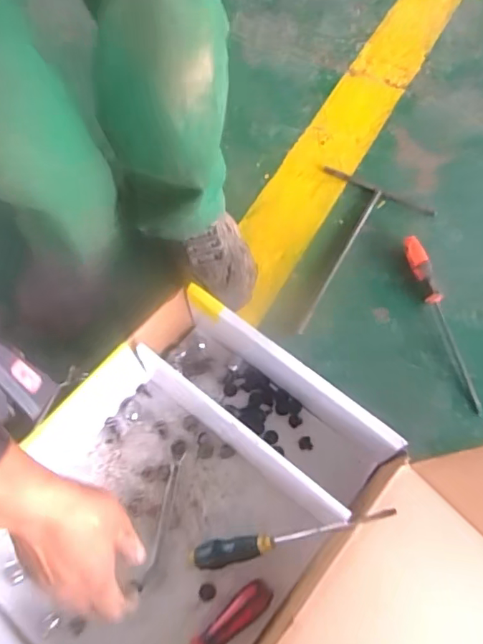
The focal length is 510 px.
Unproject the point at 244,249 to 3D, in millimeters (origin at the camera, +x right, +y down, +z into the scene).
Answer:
(4, -108, 768)

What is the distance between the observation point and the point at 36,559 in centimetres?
38.5

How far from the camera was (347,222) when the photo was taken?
2.662ft

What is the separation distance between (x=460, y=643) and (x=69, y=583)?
471 mm

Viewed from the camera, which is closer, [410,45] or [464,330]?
[464,330]

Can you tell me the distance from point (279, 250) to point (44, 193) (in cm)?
37.5

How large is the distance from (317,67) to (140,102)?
22.98 inches

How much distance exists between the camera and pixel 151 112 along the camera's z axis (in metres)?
0.521

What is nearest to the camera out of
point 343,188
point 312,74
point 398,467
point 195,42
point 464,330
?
point 195,42

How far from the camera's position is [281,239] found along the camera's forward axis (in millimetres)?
806

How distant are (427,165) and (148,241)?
471 mm

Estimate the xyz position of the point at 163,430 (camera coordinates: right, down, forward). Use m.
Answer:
(-0.102, 0.143, 0.672)

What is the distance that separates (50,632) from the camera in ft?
1.865

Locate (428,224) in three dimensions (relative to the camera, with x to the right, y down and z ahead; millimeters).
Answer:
(296, -155, 806)

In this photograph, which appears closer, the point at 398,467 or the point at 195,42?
the point at 195,42

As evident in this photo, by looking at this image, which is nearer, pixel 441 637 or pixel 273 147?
pixel 441 637

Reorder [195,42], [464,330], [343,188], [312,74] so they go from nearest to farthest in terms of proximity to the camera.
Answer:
[195,42] < [464,330] < [343,188] < [312,74]

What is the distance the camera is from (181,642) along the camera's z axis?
1.870ft

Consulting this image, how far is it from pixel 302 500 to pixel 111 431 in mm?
261

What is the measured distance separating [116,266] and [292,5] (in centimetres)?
67.3

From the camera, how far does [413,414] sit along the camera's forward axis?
68.9 centimetres

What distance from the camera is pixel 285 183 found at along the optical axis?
0.856 m

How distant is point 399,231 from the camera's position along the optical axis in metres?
0.801
